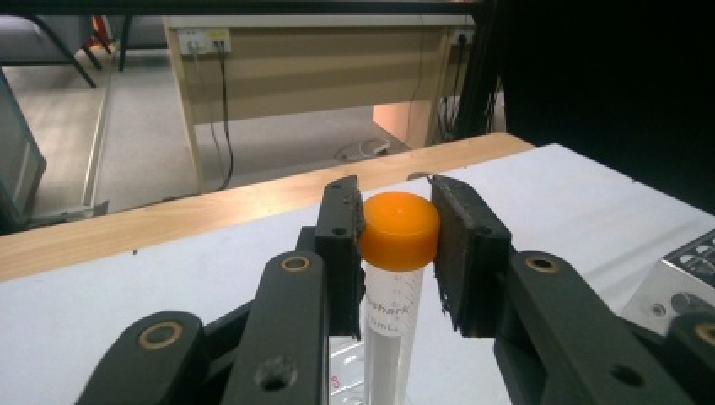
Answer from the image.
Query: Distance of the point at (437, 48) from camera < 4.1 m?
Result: yep
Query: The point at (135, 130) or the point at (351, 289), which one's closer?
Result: point at (351, 289)
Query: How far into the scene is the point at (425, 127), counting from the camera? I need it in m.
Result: 1.92
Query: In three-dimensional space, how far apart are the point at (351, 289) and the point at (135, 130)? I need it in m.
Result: 2.50
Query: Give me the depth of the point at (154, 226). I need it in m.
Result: 0.39
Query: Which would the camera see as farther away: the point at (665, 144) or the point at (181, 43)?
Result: point at (181, 43)
